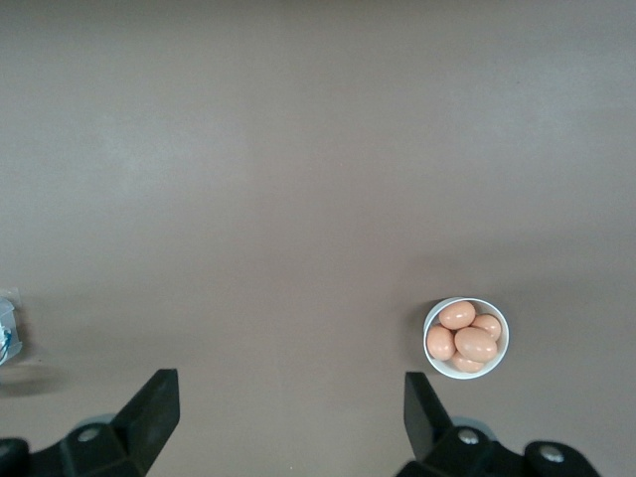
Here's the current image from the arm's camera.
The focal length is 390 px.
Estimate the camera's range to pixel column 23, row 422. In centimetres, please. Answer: Maybe 60.4 cm.
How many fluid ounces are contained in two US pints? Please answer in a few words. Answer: 32 US fluid ounces
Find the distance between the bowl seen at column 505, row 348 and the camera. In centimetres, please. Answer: Maybe 54.1 cm.
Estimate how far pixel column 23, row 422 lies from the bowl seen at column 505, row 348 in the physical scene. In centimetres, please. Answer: Just about 74.7 cm.
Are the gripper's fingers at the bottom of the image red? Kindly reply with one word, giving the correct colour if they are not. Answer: Black
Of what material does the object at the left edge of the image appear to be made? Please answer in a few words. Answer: Clear, bluish plastic
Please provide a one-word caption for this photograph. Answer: Eggs
